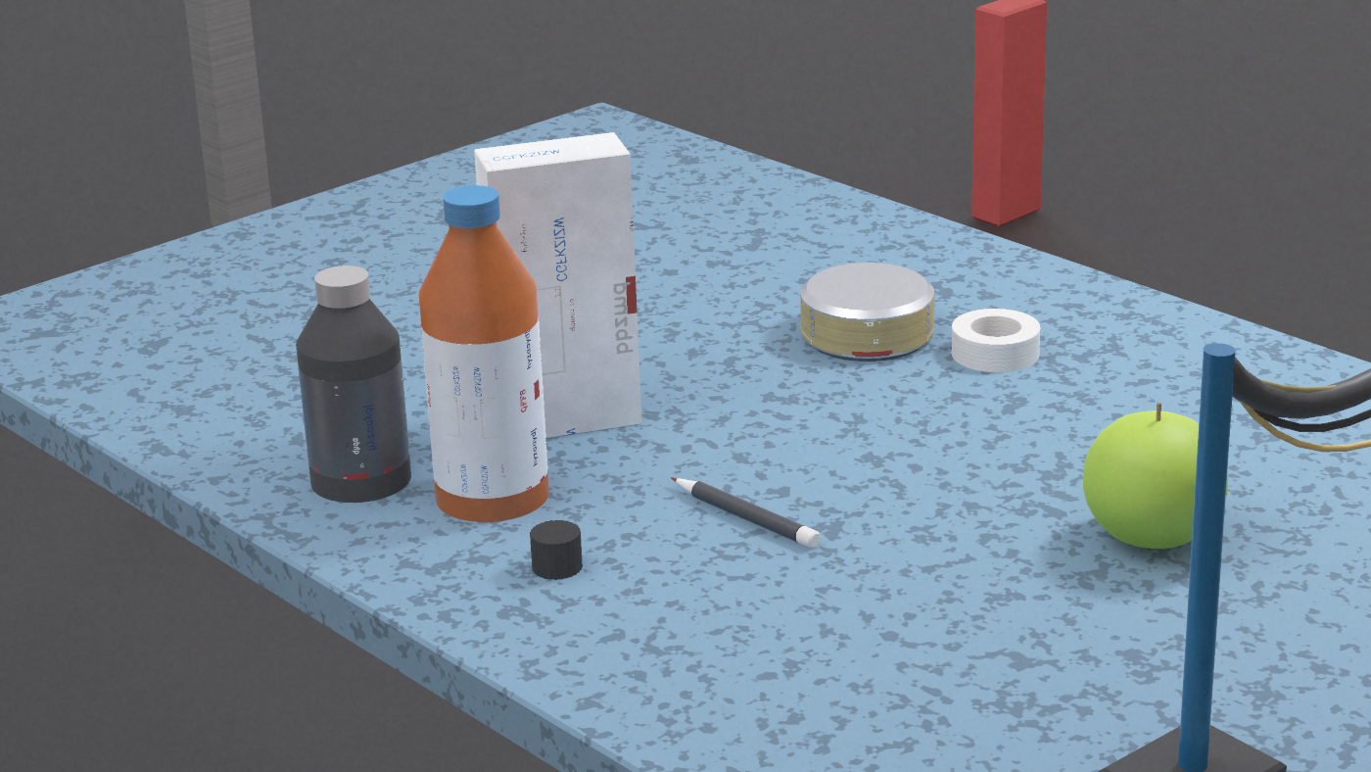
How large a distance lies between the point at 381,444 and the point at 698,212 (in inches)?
18.36

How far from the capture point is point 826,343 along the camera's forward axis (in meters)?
1.599

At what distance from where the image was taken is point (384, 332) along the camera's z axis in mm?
1424

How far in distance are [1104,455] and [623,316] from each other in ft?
1.004

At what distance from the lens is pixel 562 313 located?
1482 mm

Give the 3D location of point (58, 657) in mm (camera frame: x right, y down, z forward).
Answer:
(-659, 286, 2677)

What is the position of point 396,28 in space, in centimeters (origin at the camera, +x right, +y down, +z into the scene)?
(-52.7, -65.0, 464.1)

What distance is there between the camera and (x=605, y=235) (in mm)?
1469

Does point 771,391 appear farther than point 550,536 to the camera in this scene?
Yes

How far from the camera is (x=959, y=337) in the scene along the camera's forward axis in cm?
158.3

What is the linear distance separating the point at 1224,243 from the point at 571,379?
89.18 inches

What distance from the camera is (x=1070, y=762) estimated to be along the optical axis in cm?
119.0

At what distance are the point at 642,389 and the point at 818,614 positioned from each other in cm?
29.3

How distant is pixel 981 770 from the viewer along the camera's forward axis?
1.186 meters

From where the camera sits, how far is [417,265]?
176.2cm

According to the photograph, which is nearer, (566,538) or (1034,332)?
(566,538)
